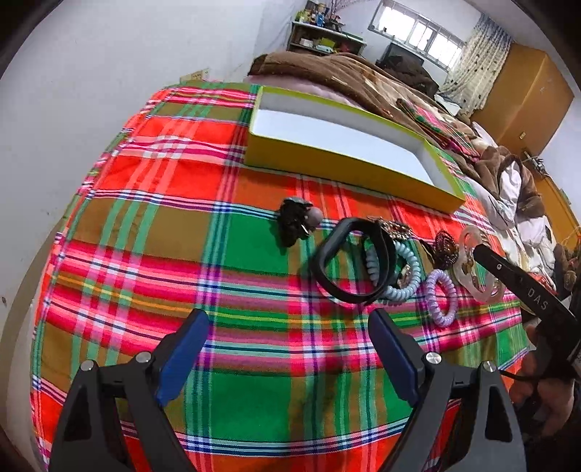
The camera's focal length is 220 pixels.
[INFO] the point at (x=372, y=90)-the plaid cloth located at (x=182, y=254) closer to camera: The plaid cloth located at (x=182, y=254)
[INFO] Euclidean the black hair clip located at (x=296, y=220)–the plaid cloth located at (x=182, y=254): 0.08 m
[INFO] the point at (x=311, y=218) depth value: 0.17 m
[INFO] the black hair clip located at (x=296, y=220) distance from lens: 0.15 m
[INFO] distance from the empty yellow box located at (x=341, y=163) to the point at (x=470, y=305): 0.20 m
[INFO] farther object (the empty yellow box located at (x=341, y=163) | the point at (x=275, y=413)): The empty yellow box located at (x=341, y=163)
